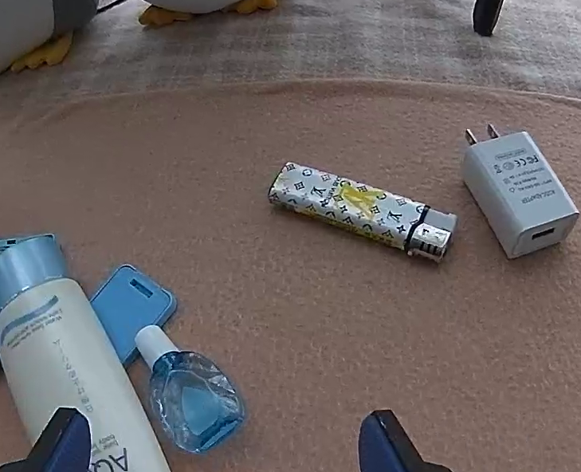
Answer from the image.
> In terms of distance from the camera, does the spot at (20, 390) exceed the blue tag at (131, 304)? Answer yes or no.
no
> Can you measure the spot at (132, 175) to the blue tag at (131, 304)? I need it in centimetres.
8.1
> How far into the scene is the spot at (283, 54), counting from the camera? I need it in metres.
0.295
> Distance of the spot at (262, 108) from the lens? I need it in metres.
0.266
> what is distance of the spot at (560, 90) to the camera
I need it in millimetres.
249
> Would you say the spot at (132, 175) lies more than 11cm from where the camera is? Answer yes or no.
yes
